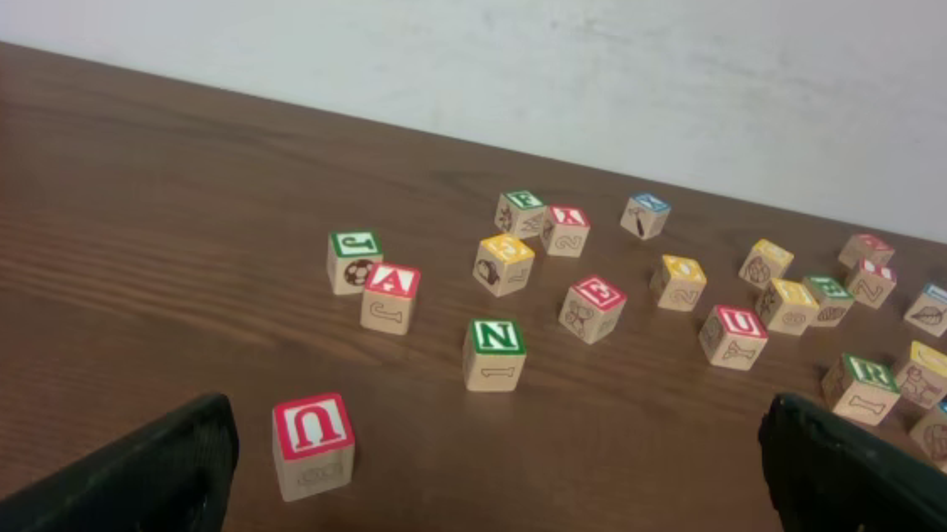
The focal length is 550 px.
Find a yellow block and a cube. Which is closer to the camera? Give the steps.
Yellow block: pixel (507, 246), depth ≈ 39.3 cm
Cube: pixel (312, 426), depth ≈ 23.9 cm
Compare the depths: 23.9 < 39.3
Closer: cube
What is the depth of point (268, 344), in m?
0.312
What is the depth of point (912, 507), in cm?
6.0
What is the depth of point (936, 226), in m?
0.645
